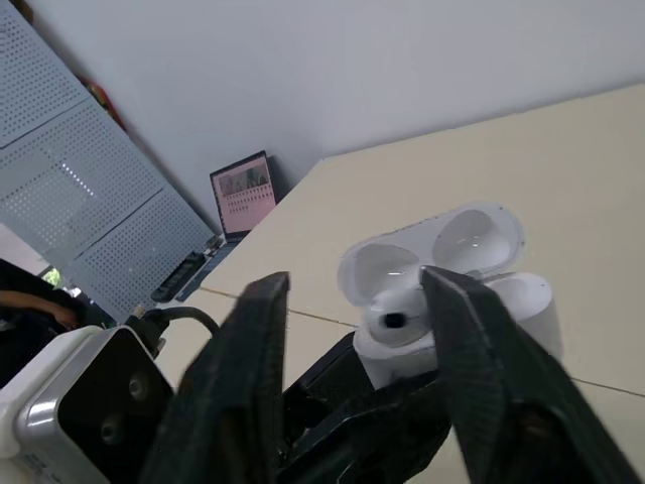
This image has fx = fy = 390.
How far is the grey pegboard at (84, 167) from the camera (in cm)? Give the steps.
True size ~ 42.9 cm
Endpoints: (9, 227), (126, 135)
Size in pixels = sqrt((126 - 9)**2 + (227 - 135)**2) = 149 px
Depth = focal length * true size / size in pixels = 390 * 42.9 / 149 = 112.3 cm
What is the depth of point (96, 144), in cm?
122.1
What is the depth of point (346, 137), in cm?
80.0
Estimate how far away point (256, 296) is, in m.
0.081
